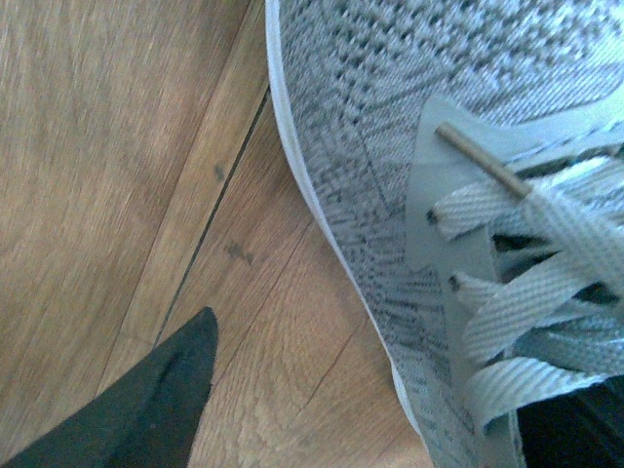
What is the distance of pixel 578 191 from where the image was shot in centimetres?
6.2

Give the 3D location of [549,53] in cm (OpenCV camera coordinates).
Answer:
(4.2, -3.3, 6.8)

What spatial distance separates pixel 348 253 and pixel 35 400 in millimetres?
170

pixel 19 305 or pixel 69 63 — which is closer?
pixel 69 63

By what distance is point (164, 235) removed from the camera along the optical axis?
6.01 inches

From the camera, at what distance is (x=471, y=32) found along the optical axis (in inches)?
2.80

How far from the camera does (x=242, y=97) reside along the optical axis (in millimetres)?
133

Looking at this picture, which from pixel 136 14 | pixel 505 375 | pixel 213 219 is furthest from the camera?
pixel 213 219

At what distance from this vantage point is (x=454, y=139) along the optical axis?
0.235ft

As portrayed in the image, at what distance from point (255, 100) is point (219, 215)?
45 millimetres

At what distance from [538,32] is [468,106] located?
0.017 metres

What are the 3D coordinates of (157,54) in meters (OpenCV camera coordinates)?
(-0.050, -0.060, 0.124)

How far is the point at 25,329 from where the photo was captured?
0.164 meters

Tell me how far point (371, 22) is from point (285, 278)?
110mm

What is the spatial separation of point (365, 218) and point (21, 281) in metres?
0.143

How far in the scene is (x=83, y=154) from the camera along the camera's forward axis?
13.6 centimetres

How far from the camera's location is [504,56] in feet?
0.229

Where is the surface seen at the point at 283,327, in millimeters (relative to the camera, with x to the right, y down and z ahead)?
(-13, 40, 178)

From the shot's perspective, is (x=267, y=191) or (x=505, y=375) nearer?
(x=505, y=375)

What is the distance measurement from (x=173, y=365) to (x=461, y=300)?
57mm

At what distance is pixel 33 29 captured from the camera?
0.117m

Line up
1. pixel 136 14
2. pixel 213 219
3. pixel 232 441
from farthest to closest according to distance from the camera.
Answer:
pixel 232 441
pixel 213 219
pixel 136 14

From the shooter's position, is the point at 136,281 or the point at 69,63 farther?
the point at 136,281
